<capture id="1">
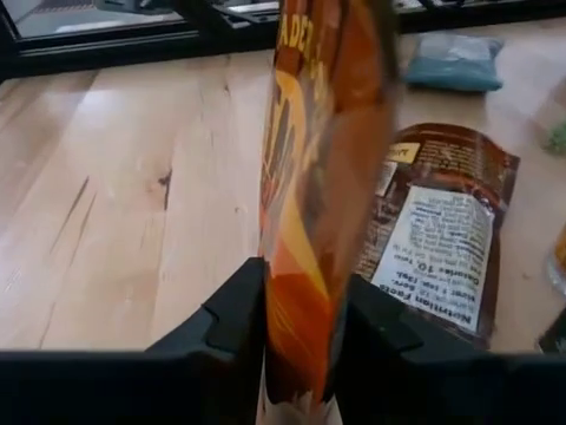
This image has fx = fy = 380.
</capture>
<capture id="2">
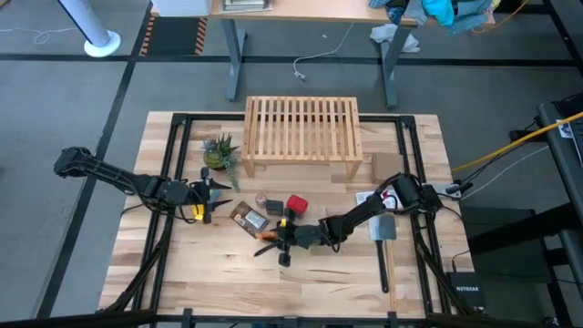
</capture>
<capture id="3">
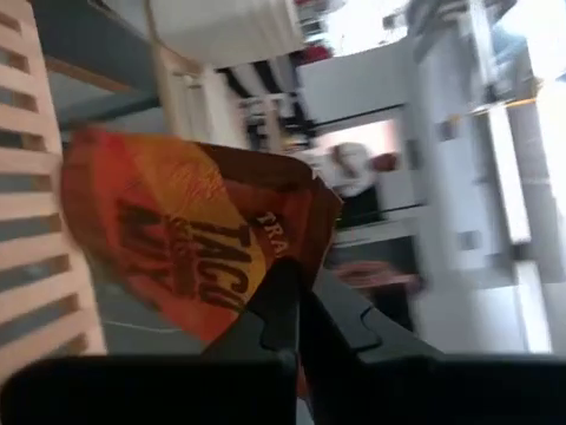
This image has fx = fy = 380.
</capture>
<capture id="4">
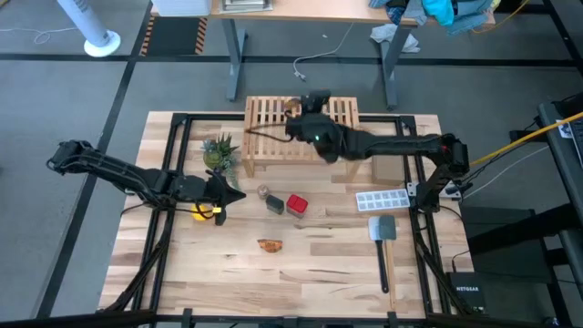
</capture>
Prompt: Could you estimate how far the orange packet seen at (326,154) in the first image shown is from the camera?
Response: 0.057 m

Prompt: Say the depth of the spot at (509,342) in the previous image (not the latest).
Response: 3.578 m

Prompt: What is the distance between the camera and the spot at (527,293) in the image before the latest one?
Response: 3.186 m

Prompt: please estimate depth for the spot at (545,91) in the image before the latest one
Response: 2.869 m

